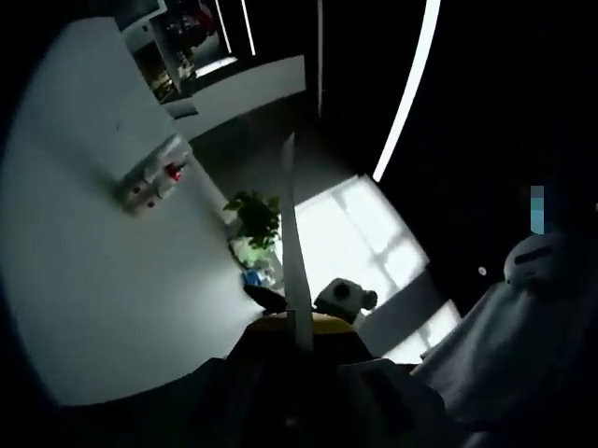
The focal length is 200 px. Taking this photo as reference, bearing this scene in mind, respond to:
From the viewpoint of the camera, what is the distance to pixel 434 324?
209.8cm

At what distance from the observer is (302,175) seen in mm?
2944

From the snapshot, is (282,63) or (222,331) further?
(282,63)

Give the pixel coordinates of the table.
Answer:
(85,271)

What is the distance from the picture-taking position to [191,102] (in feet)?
4.048

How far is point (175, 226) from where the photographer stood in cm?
49.4

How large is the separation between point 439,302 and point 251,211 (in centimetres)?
280.1

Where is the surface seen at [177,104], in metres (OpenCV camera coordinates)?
(-1.038, -0.995, 1.184)

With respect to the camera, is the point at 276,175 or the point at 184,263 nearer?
the point at 184,263

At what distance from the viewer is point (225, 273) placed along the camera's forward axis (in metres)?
0.734

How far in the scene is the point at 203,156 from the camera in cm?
306.0

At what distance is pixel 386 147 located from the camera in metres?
2.015

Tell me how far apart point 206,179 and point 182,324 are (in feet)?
3.732

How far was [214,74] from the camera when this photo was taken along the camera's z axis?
207.5cm

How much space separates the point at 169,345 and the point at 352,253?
8.194 feet

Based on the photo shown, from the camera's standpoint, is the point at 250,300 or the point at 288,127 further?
the point at 288,127

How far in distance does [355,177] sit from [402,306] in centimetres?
201.5

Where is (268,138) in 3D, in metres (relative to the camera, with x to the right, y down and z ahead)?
(-0.591, -1.471, 3.185)

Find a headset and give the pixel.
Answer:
(537, 261)

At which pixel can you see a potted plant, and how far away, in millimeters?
(256, 217), 1160 millimeters
